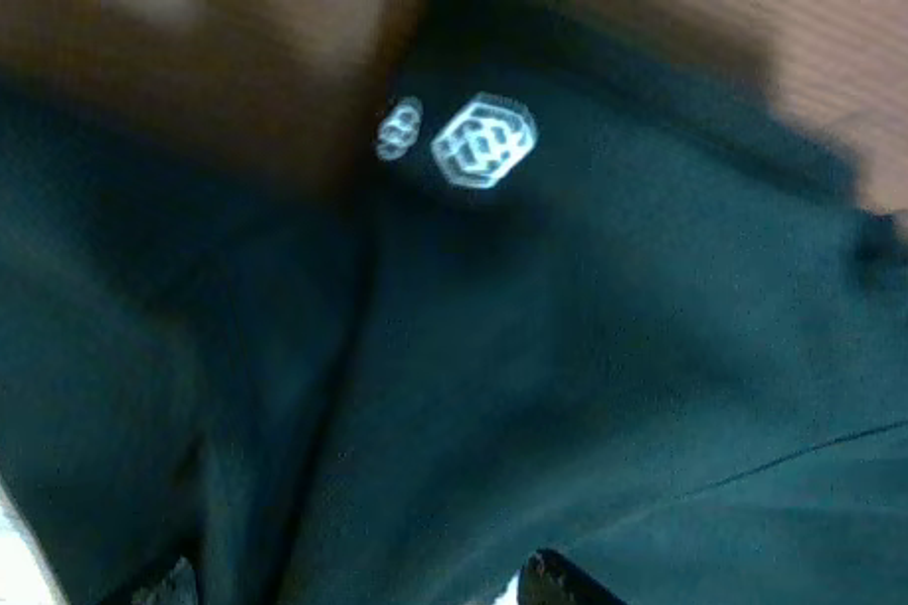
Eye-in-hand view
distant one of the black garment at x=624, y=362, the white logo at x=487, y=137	the black garment
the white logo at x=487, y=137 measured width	25 mm
